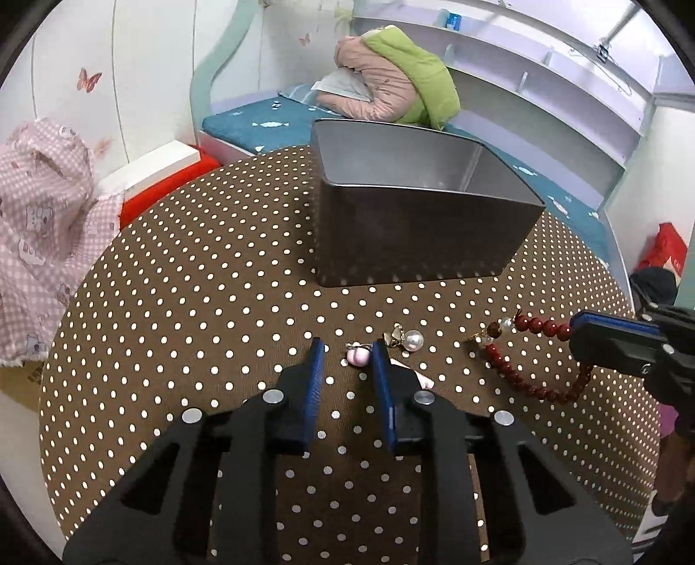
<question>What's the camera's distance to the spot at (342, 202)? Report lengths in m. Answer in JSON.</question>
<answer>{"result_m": 0.111}</answer>
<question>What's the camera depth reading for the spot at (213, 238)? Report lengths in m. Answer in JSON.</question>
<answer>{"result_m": 0.171}</answer>
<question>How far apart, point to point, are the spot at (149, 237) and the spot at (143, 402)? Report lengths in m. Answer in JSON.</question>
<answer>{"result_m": 0.128}</answer>
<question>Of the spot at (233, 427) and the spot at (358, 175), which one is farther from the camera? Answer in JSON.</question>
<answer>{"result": "spot at (358, 175)"}</answer>
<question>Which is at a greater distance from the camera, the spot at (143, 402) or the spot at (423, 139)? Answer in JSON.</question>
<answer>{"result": "spot at (423, 139)"}</answer>
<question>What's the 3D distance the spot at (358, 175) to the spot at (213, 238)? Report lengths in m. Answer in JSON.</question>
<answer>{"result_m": 0.121}</answer>
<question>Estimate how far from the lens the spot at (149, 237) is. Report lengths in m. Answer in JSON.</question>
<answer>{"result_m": 0.165}</answer>
